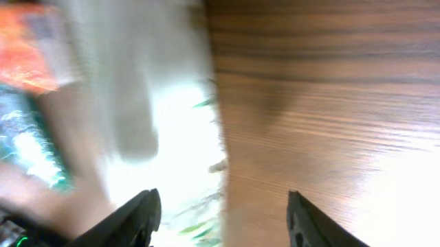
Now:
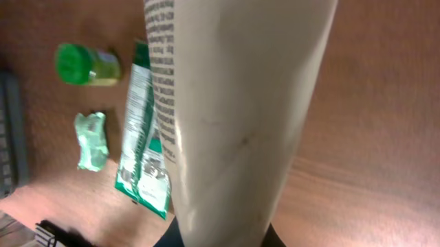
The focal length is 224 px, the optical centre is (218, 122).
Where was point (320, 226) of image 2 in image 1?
[296, 182]
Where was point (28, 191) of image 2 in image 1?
out of view
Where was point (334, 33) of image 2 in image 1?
out of view
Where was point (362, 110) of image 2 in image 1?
out of view
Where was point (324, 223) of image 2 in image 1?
[304, 174]
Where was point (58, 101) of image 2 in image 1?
out of view
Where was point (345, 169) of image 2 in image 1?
[342, 13]
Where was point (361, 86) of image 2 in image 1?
out of view
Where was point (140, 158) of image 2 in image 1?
out of view
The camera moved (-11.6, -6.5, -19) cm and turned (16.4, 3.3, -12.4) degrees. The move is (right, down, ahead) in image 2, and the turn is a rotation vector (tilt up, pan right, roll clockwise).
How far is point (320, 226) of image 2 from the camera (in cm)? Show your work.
Match in image 1: (296, 182)
Lens distortion: small
Without the rotation = (296, 182) rotated by (-16.4, -3.3, 12.4) degrees = (268, 273)
Disparity in x = 268 - 320 = -52 px
Pixels from centre = 268 - 218 = 50 px
Depth = (focal length * move right - pixels from centre * move ahead) / disparity = (224 * (-11.6) - 50 * (-19)) / (-52) = (-2598.4 - (-950)) / (-52) = -1648.4 / (-52) = 31.7 cm
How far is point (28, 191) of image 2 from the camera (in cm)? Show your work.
Match in image 1: out of view, so can't triangulate
Depth ≈ 64.7 cm
